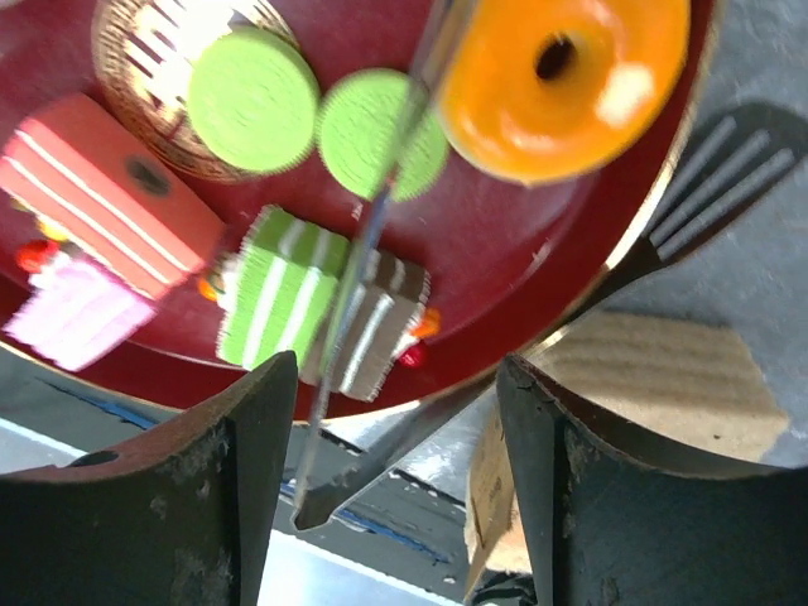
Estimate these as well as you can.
Operator: The orange iced donut is the target. Which way does the green-striped cake slice have to move in the image to reach it, right or left?
Options: right | left
Robot: right
Operator: In this photo, would you say the orange iced donut is down or up from the green-striped cake slice?
Options: up | down
Robot: up
